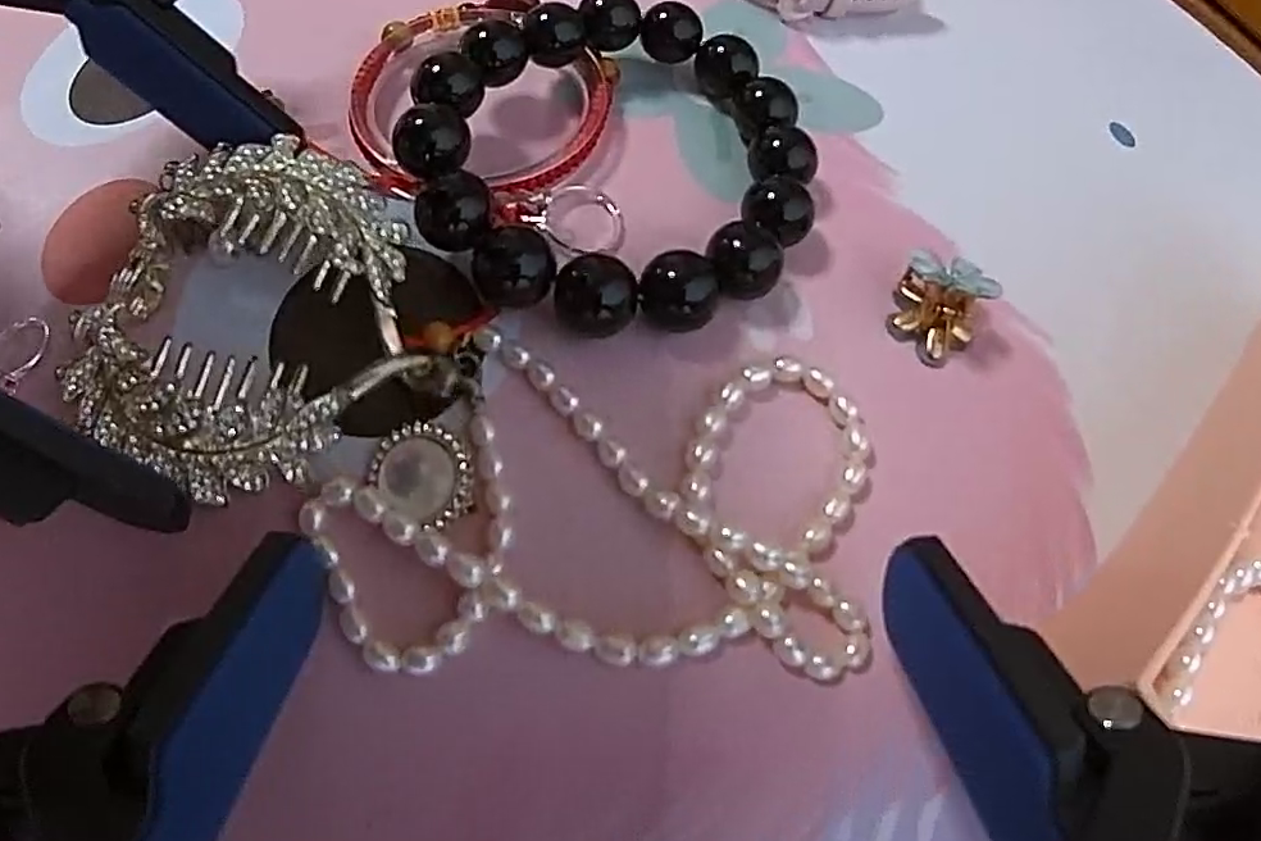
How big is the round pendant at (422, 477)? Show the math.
True size: about 1.6 cm
Endpoints: (394, 506), (461, 439)
Size in pixels = sqrt((461 - 394)^2 + (506 - 439)^2) = 95 px
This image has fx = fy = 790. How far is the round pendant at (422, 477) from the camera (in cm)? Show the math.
Distance = focal length * true size / size in pixels = 790 * 1.6 / 95 = 13.3 cm
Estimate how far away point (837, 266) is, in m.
0.16
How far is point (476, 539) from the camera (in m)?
0.12
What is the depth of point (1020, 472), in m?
0.14
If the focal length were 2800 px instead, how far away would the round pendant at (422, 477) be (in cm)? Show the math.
Distance = focal length * true size / size in pixels = 2800 * 1.6 / 95 = 47.2 cm
